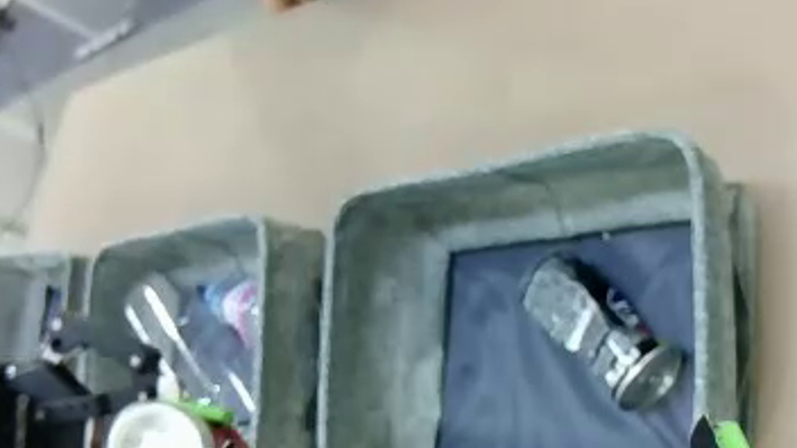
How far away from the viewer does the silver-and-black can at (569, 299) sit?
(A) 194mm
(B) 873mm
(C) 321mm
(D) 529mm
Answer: D
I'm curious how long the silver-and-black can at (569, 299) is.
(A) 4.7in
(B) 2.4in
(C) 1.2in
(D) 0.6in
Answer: A
